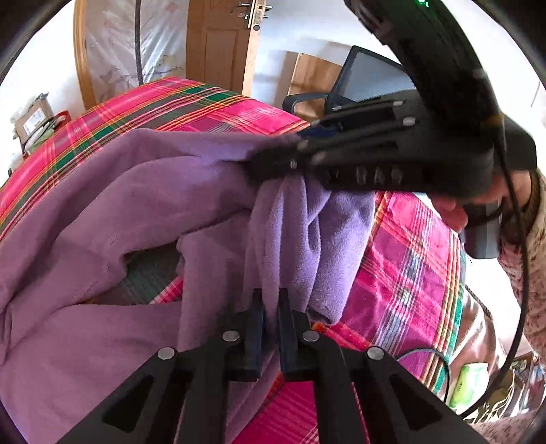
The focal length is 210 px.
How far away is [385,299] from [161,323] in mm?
178

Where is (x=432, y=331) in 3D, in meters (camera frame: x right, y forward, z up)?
(0.162, 0.148, -0.091)

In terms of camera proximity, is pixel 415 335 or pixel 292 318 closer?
pixel 292 318

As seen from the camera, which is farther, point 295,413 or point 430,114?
point 295,413

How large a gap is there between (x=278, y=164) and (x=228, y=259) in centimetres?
6.8

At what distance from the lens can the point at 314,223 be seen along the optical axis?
0.408ft

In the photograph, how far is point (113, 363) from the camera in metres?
0.090

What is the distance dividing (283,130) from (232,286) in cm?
22.6

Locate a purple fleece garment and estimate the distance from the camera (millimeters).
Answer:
[102, 204], 111 millimeters

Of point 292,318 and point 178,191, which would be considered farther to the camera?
point 178,191

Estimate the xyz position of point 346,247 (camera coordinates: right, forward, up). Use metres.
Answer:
(0.050, 0.132, -0.005)

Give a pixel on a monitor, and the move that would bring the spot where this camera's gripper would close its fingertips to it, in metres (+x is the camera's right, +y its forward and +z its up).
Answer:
(372, 78), offset (0.447, 0.504, 0.745)

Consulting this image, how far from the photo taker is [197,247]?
0.133 metres

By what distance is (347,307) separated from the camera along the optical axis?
0.153m

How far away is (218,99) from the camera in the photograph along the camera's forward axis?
0.295 metres

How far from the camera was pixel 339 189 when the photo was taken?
80 millimetres

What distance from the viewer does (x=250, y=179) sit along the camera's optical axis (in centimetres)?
15.1

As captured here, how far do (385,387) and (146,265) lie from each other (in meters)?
0.165

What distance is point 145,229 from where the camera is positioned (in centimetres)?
12.8
